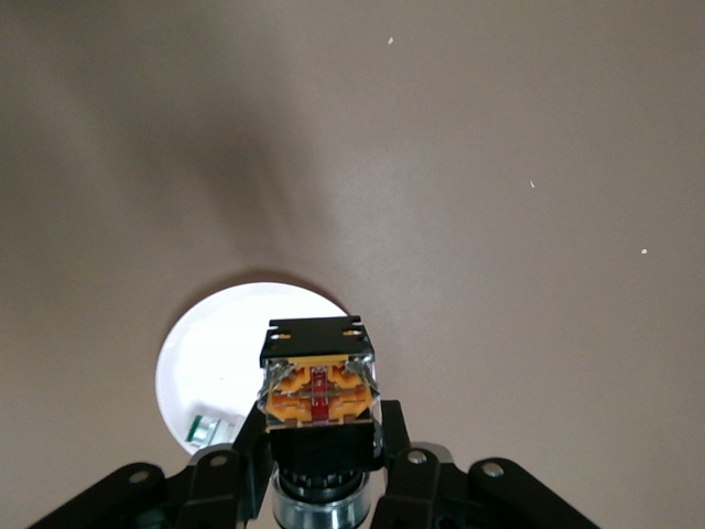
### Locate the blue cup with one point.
Blue cup not found

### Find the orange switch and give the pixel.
<318, 388>

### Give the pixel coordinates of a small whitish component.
<204, 430>

